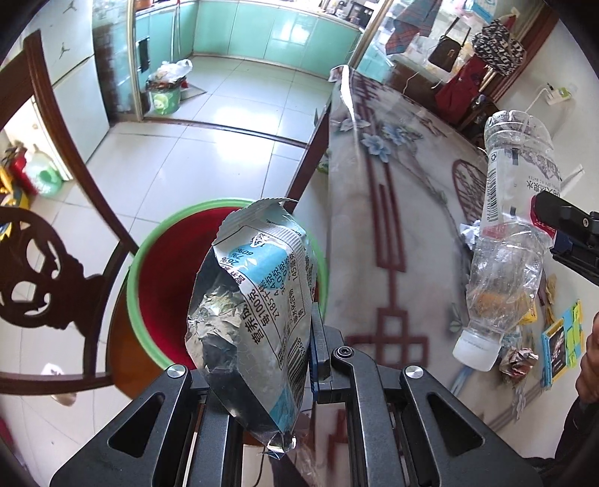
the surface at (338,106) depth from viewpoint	39.6 cm
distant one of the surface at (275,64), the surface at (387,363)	the surface at (275,64)
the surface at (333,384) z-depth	6.9 cm
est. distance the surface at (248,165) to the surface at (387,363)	119.3 cm
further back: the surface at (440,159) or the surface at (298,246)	the surface at (440,159)
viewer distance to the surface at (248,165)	118.4 cm
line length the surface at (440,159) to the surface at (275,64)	238.6 cm
